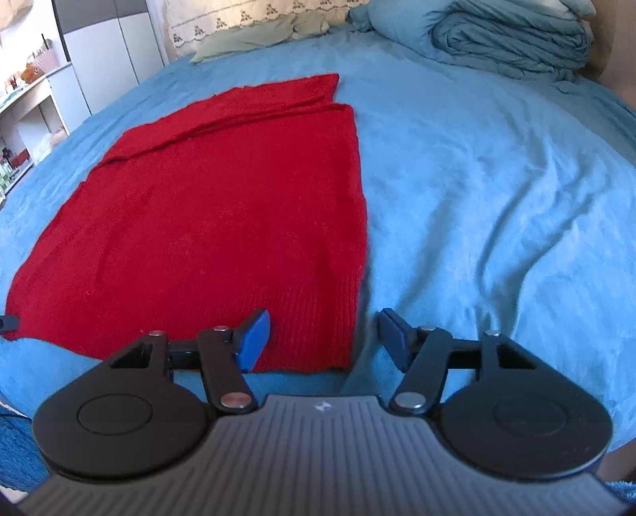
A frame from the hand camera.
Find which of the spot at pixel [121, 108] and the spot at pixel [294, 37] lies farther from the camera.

the spot at pixel [294, 37]

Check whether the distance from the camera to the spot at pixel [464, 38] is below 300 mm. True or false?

false

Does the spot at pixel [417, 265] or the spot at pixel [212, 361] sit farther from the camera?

the spot at pixel [417, 265]

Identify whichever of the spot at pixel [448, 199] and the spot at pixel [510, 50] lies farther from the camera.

the spot at pixel [510, 50]

